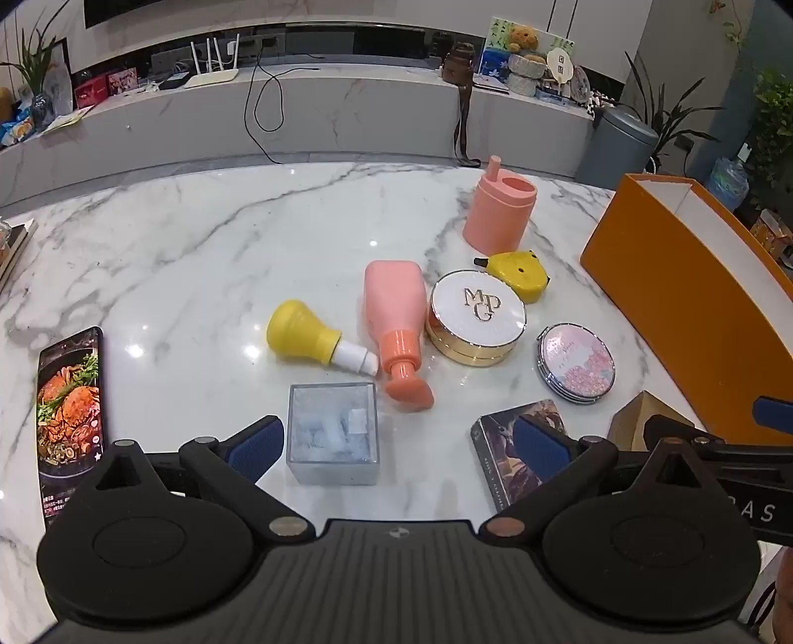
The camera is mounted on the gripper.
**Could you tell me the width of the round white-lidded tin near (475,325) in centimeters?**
7.0 cm

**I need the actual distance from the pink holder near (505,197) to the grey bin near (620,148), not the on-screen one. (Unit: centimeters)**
119.7 cm

